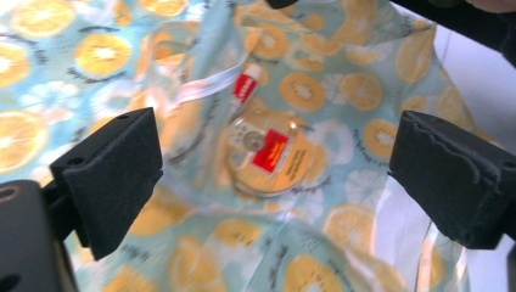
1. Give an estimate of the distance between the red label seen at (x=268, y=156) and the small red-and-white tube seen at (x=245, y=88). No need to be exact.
It's about 7cm.
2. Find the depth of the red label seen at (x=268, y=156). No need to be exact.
21cm, roughly.
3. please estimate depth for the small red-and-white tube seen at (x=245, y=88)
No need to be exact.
Estimated at 24cm.
